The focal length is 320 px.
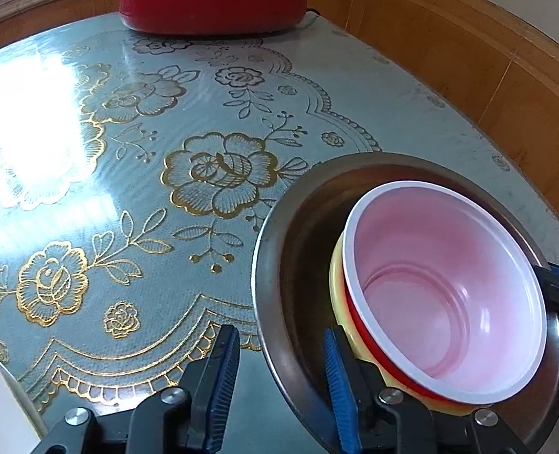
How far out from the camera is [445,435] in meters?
0.060

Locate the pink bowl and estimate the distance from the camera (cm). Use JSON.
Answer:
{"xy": [445, 288], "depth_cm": 16.2}

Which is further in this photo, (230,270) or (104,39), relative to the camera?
(104,39)

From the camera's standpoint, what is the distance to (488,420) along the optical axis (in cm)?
5.8

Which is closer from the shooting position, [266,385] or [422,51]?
[266,385]

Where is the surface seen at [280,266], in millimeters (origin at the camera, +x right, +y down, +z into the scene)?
(1, 16, 129)

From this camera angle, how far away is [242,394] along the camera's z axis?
0.141m

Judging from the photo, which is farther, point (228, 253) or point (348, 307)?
point (228, 253)

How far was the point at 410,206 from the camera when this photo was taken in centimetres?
15.5

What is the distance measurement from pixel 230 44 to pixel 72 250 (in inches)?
14.49

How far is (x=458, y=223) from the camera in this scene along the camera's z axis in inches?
6.02

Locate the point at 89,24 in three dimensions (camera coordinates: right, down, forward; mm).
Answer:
(-382, -419, 474)

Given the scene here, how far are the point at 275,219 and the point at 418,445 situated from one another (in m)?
0.110

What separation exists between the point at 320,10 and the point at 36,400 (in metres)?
1.680

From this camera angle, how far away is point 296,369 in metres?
0.105

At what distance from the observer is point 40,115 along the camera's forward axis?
26.3 cm

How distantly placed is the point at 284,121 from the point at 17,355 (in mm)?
278

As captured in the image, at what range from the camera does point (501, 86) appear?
82.5cm
